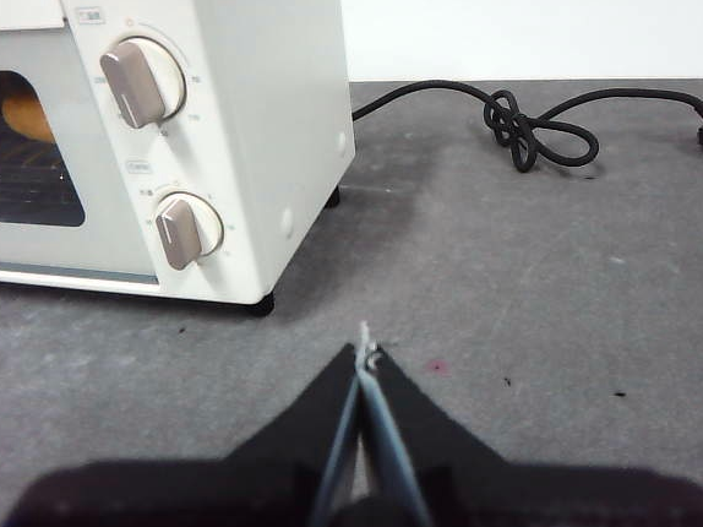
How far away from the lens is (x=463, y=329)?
1.060ft

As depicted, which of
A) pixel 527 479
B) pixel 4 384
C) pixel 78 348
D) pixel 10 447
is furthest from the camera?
pixel 78 348

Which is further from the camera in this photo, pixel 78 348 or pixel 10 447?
pixel 78 348

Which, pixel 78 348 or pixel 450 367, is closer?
pixel 450 367

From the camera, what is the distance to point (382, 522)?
0.299 feet

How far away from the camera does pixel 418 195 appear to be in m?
0.465

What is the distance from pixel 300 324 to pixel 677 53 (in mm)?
583

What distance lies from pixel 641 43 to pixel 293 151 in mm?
522

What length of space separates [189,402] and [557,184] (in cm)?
33.7

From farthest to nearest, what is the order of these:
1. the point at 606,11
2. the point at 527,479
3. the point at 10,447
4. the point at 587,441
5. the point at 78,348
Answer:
the point at 606,11
the point at 78,348
the point at 10,447
the point at 587,441
the point at 527,479

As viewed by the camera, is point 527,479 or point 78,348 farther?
point 78,348

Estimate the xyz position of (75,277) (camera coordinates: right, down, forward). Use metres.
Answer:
(-0.167, 0.008, 0.341)

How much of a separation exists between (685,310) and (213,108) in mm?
282

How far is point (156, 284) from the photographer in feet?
1.065

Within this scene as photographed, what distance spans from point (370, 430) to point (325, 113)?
1.012 feet

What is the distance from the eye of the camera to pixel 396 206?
453 millimetres

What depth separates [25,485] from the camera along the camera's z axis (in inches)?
10.22

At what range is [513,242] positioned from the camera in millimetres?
394

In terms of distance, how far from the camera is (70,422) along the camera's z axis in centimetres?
29.0

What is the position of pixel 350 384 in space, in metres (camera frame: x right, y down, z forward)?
(0.000, 0.023, 0.107)

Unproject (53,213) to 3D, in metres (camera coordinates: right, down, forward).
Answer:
(-0.168, -0.028, 0.316)

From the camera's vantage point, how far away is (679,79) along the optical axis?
0.647 meters

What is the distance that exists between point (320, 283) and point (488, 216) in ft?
0.486
